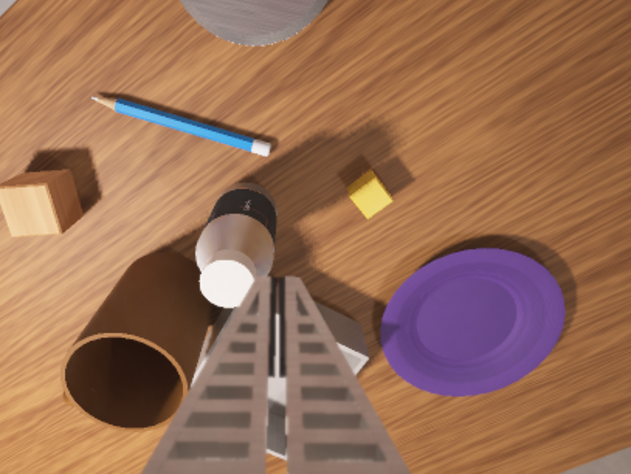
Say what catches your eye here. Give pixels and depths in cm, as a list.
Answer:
- bottle (236, 243): 24.7 cm
- block (369, 194): 31.3 cm
- mug (132, 367): 32.6 cm
- pencil (186, 126): 29.9 cm
- plate (472, 322): 38.4 cm

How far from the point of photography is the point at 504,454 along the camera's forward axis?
1.496ft

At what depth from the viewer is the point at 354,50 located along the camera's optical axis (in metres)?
0.295

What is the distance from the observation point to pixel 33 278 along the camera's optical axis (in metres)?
0.351

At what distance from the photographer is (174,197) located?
1.080 ft

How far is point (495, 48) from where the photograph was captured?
0.300m

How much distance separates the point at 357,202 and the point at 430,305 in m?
0.121

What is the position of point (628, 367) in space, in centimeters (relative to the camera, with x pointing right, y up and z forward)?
(27.4, -11.6, 41.6)

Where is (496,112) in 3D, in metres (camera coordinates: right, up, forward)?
(0.123, 0.086, 0.317)

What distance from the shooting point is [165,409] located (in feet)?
0.951

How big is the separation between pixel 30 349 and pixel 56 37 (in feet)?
0.891

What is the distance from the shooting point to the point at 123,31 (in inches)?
11.06

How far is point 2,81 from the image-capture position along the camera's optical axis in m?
0.288
